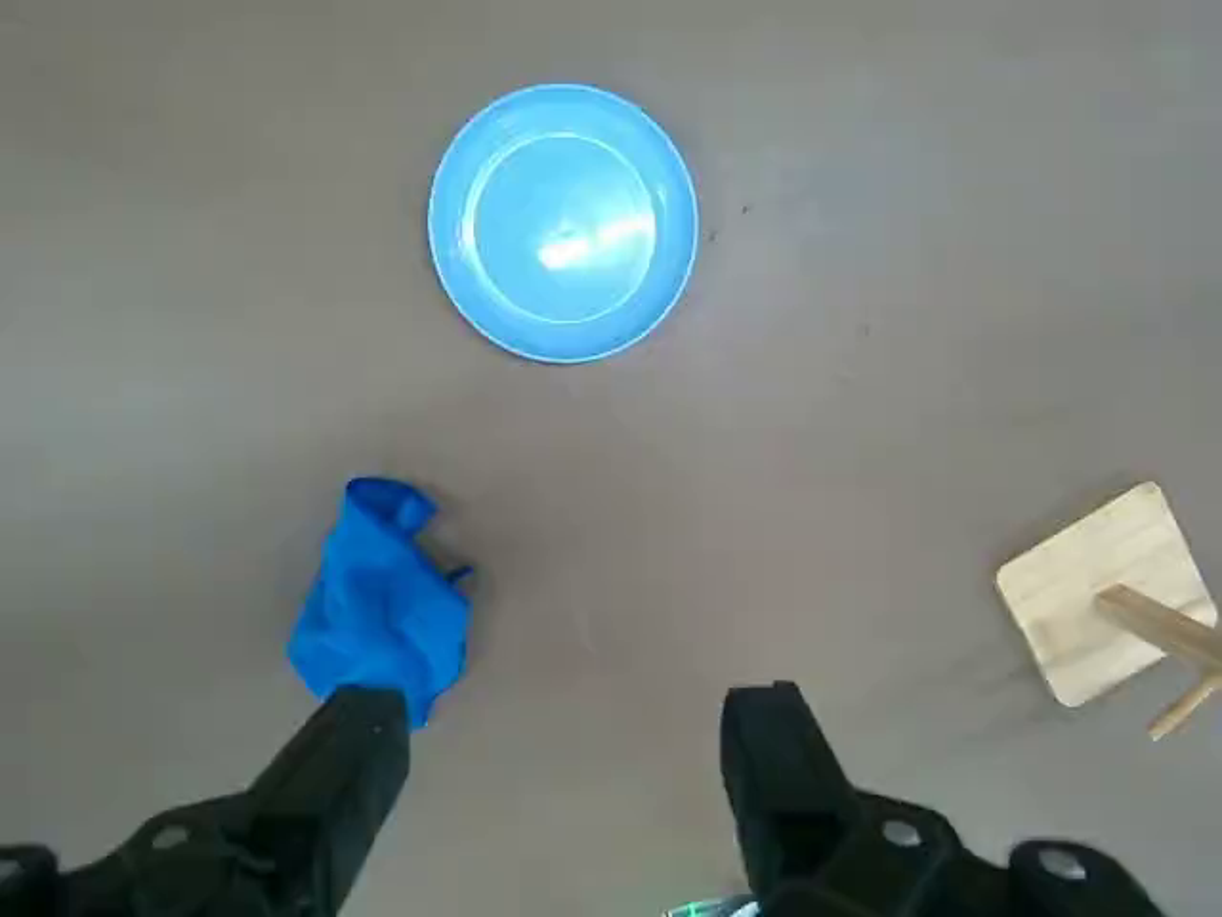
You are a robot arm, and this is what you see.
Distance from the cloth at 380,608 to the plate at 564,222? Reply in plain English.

I get 32.9 centimeters.

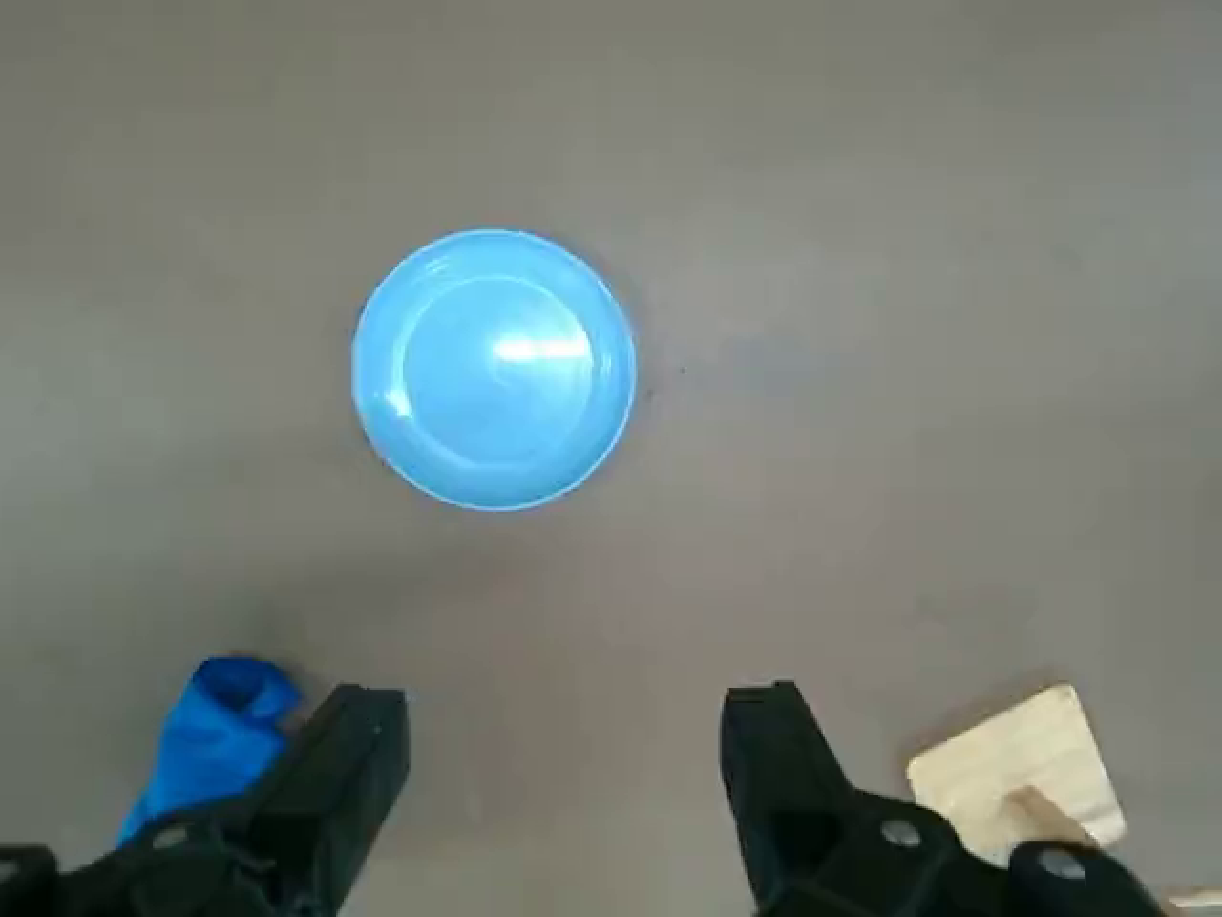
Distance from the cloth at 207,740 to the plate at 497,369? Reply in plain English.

I get 32.8 centimeters.

